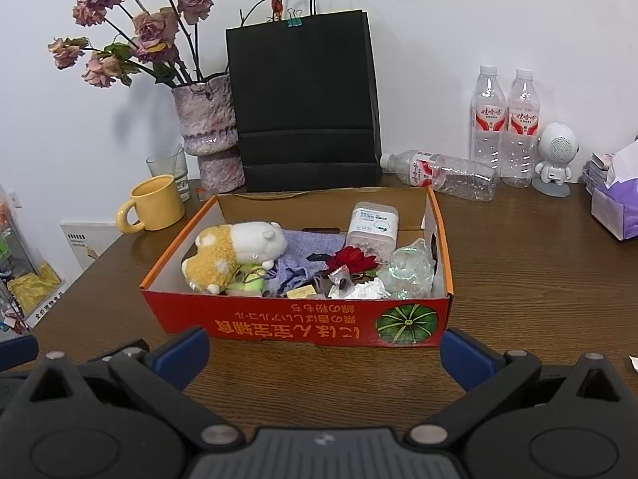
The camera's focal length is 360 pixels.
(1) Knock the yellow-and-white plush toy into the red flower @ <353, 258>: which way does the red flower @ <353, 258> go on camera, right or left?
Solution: right
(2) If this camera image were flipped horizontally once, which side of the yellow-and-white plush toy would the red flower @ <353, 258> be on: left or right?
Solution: left
